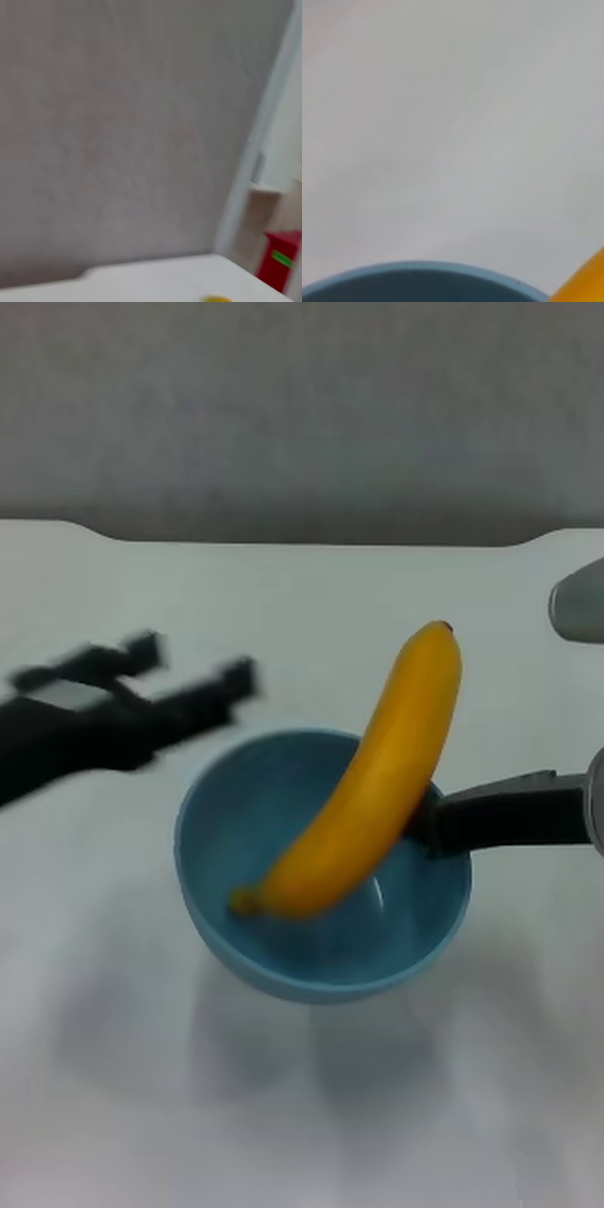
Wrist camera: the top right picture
Depth of the point at x=489, y=196 from the viewer, in centimeters? Format: JSON
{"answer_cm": 41.0}
For the log: distance between the point at x=565, y=7 and the point at x=559, y=208, in centimeters? Format: JSON
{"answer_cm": 20.4}
Do you think the point at x=559, y=208 or the point at x=565, y=7 is closer to the camera? Format: JSON
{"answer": "point at x=559, y=208"}
So how far away from us is the point at x=456, y=219 in this picture, in centimeters? Format: JSON
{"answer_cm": 40.7}
Which sits in front relative to the camera, the point at x=387, y=210 or the point at x=594, y=16? Format: JSON
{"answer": "point at x=387, y=210"}
I want to know how far the point at x=416, y=121 is from the camera. Report lengths in centimeters. Format: JSON
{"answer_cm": 49.0}
Next, the distance between the point at x=387, y=210 and the point at x=456, y=219. Report lengths in centimeters. Format: JSON
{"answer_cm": 4.9}
